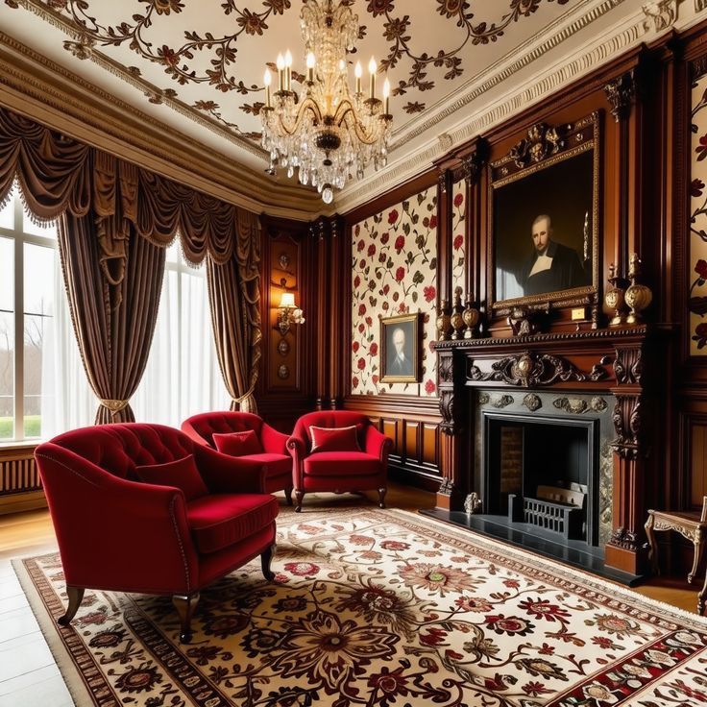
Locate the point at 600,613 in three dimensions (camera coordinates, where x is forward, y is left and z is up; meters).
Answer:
(2.33, -1.27, -1.33)

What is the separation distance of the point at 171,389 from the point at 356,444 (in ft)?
6.99

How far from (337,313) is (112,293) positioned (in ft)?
8.87

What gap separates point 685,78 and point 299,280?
4423 millimetres

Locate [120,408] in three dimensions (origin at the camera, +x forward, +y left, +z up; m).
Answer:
(4.21, 2.16, -0.51)

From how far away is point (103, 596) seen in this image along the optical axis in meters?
2.51

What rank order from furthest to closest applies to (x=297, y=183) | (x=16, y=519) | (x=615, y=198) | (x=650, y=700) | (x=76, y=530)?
(x=297, y=183) → (x=16, y=519) → (x=615, y=198) → (x=76, y=530) → (x=650, y=700)

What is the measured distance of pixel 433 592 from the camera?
2.54 m

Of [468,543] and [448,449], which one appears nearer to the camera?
[468,543]

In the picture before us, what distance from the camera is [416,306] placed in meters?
4.91

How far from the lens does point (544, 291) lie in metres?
3.60

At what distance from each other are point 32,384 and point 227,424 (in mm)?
1735

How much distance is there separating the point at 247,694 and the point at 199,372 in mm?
3959

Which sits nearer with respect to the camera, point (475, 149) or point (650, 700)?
point (650, 700)

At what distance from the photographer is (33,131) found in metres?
3.61

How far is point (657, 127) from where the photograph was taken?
3.00 m

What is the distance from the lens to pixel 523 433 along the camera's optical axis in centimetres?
398

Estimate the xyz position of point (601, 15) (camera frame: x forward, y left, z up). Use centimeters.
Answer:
(295, -161, 219)

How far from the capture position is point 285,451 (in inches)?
177

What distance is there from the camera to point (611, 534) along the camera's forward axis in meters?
3.00

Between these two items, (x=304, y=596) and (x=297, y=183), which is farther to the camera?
(x=297, y=183)

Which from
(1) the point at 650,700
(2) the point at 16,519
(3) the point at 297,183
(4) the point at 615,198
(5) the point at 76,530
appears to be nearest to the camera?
(1) the point at 650,700

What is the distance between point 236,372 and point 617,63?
4501 millimetres
